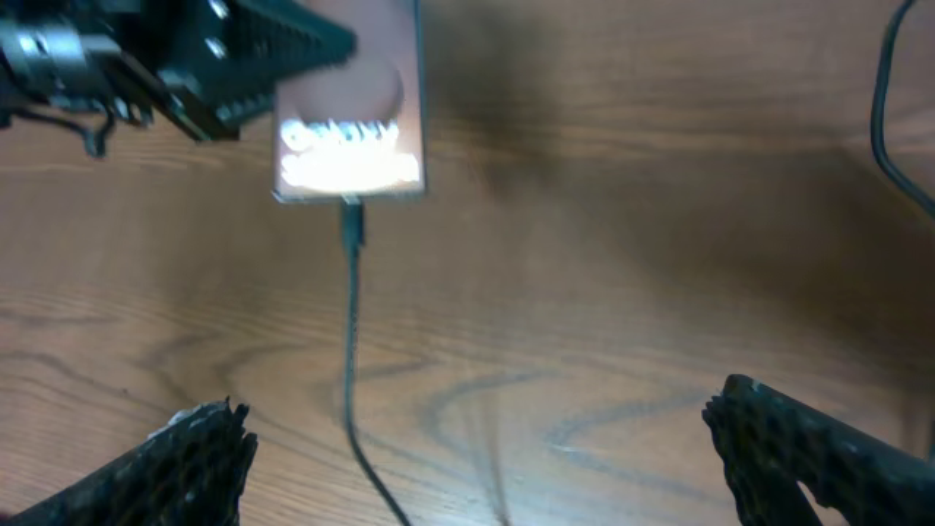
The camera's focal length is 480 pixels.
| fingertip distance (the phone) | 18.5 cm |
